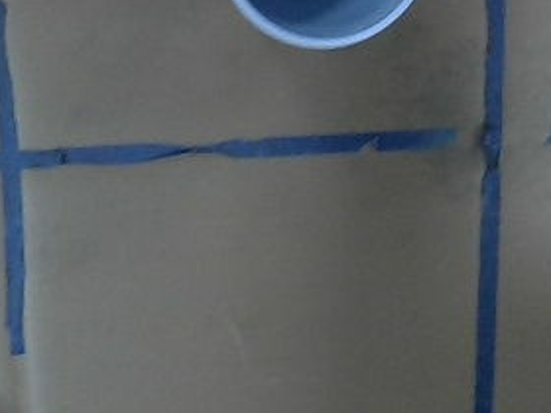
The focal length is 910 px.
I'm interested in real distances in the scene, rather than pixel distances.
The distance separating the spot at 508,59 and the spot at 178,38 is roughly 16.0 cm.
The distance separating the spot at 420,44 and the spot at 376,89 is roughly 3.0 cm.
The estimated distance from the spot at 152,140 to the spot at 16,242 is 8.6 cm.
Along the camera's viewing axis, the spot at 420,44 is 44.5 cm out.
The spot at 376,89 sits 44.9 cm from the camera.
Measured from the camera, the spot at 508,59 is 45.3 cm away.
